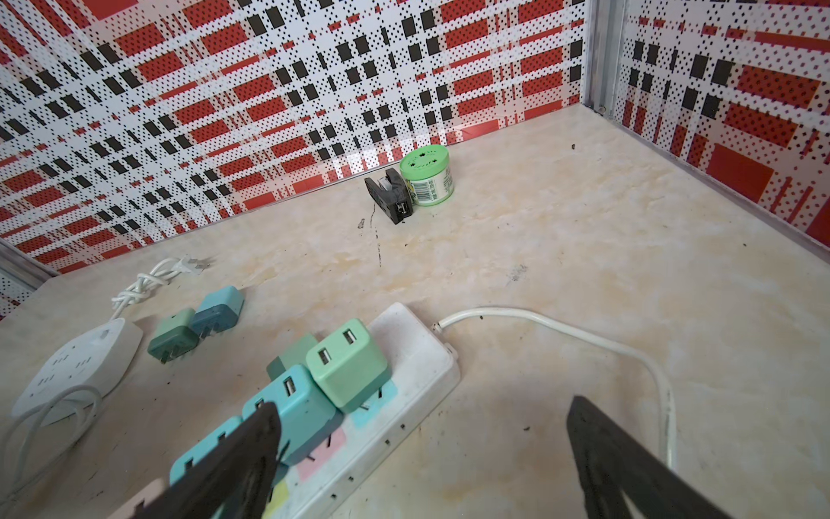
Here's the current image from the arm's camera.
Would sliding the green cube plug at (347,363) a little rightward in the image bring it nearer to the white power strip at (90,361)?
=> No
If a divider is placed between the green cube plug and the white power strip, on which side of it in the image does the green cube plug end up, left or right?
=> Right
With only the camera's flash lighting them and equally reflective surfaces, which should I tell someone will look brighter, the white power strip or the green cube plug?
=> The green cube plug
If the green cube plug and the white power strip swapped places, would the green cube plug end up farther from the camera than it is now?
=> Yes
